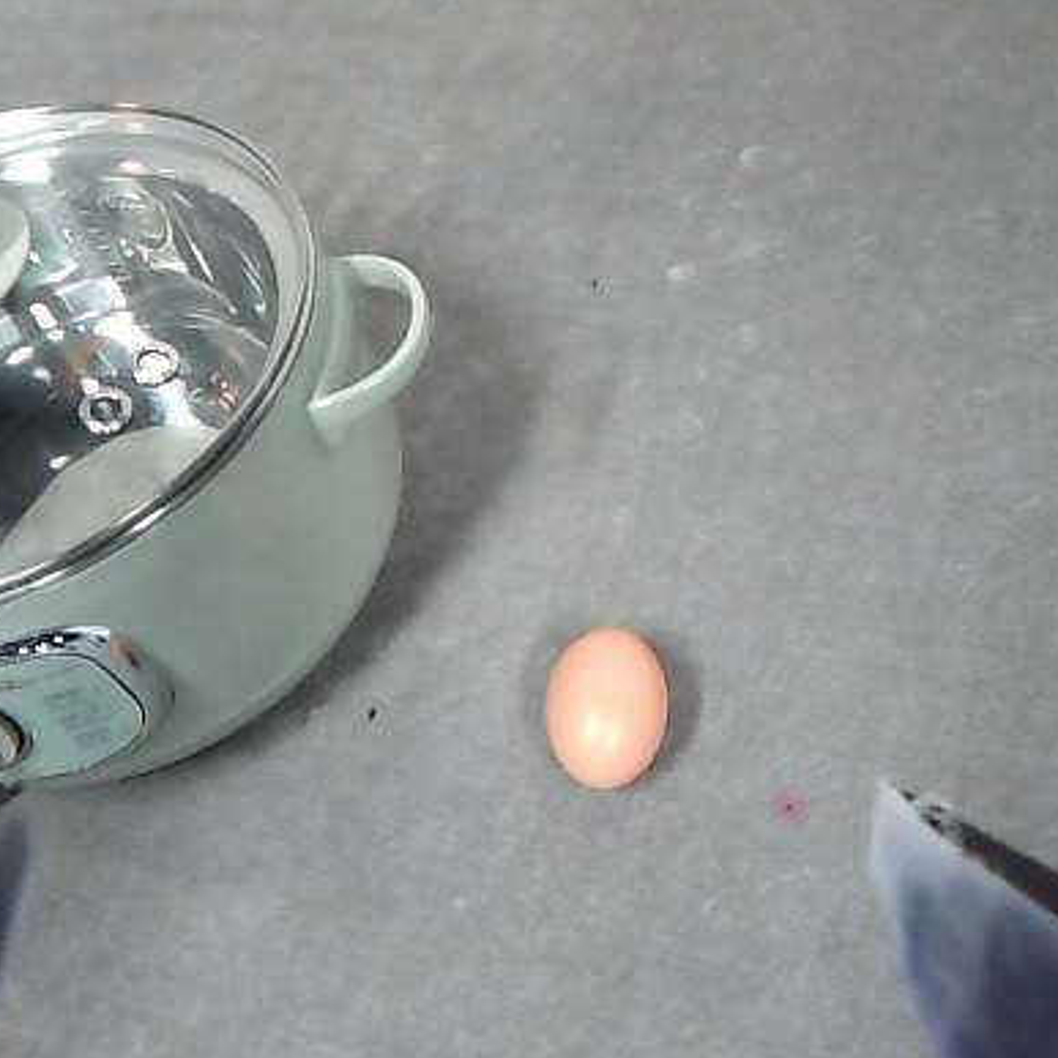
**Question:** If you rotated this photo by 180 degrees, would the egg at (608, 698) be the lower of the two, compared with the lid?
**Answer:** No.

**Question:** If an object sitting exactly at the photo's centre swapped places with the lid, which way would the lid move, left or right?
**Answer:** Right.

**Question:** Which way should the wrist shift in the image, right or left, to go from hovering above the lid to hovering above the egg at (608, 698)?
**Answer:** Right.

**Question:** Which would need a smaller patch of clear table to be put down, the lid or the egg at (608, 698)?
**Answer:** The egg.

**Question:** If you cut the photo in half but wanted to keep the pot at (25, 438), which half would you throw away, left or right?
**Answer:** Right.

